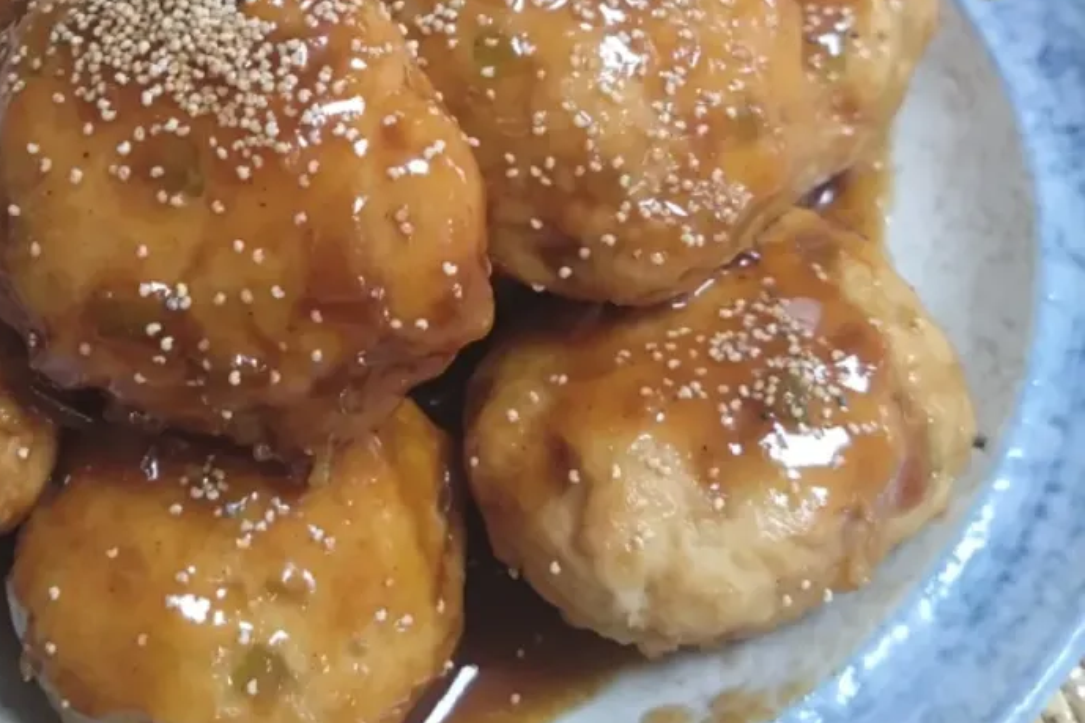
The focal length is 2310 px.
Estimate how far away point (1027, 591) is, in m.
0.296
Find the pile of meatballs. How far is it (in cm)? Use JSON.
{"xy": [350, 233], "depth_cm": 28.6}
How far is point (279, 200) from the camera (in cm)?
28.6
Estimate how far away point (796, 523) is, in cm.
29.4
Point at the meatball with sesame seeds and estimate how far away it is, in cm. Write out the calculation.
Location: (225, 197)
Opposite edges: (13, 37), (448, 363)
Span in pixels = √((448 - 13)² + (363 - 37)²) = 544 px
Real span ≈ 6.8 cm
Depth = focal length · real span / span in pixels = 2310 · 6.8 / 544 = 28.9 cm
